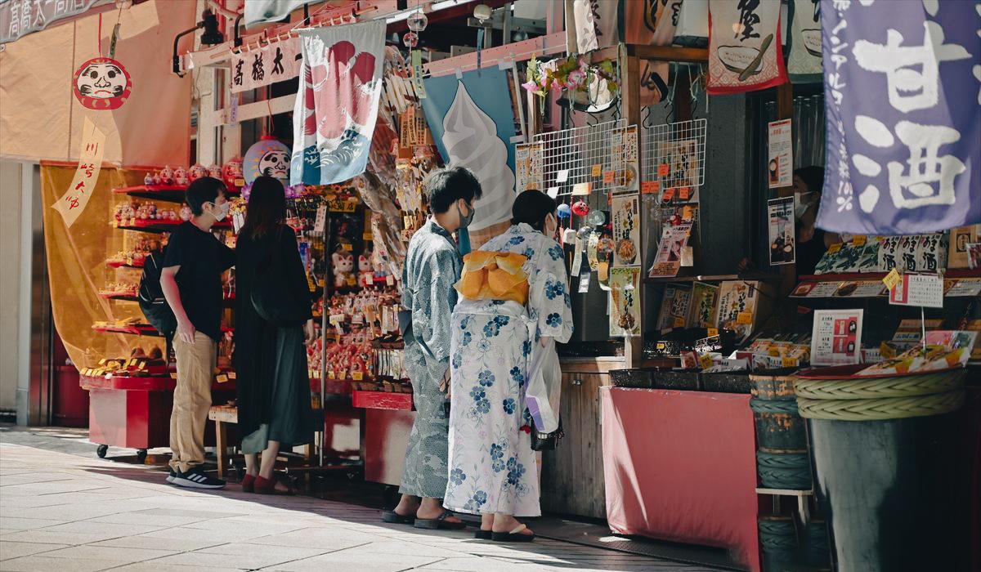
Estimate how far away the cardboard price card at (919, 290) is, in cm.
564.8
